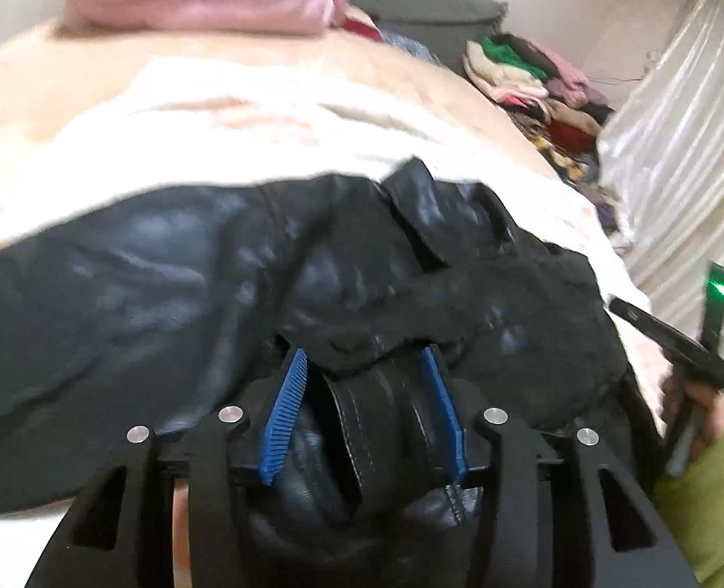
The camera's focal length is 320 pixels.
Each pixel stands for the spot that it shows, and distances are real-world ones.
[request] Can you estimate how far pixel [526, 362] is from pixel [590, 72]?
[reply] In the real scene, pixel [590, 72] and pixel [526, 362] are separated by 267.7 centimetres, point to point.
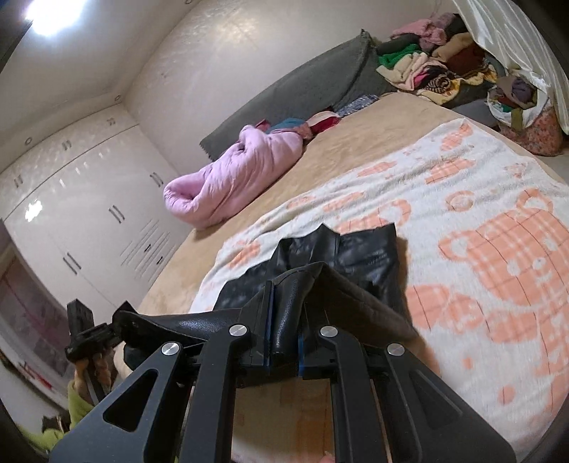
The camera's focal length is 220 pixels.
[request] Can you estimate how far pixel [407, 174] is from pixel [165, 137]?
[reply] In the real scene, pixel [165, 137] and pixel [407, 174] are separated by 312.1 centimetres, point to point.
